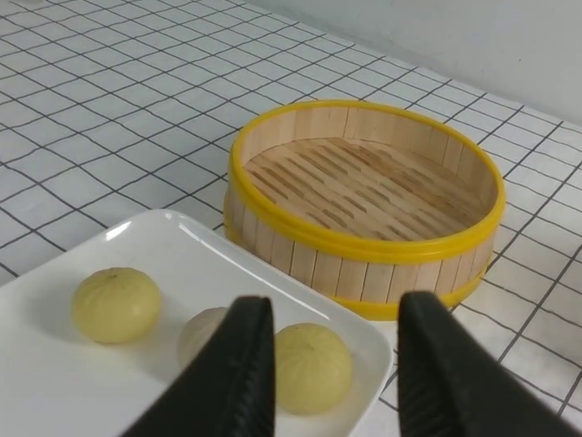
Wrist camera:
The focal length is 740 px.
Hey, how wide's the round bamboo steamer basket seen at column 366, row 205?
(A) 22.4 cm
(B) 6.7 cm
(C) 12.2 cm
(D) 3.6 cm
(A) 22.4 cm

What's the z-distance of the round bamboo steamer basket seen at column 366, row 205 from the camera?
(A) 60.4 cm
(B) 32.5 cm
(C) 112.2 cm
(A) 60.4 cm

